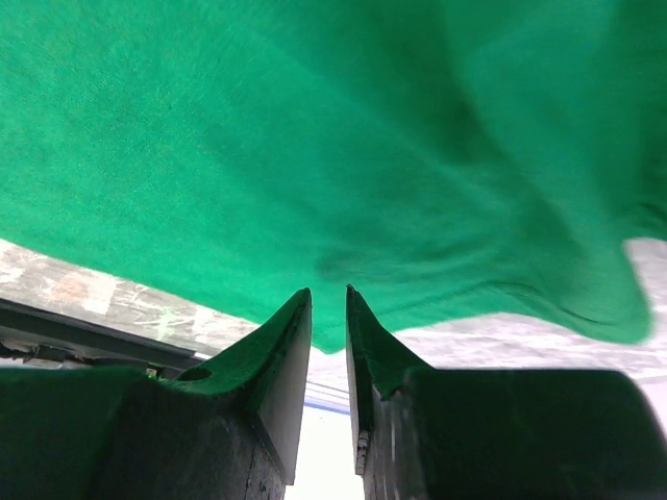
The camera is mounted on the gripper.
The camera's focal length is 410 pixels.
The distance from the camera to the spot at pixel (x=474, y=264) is 14.6 cm.
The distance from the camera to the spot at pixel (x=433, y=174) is 10.4 cm.
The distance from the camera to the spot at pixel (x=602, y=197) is 10.7 cm.
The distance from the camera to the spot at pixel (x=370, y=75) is 7.9 cm.
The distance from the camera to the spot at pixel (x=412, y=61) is 7.7 cm.
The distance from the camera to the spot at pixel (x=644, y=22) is 6.9 cm.
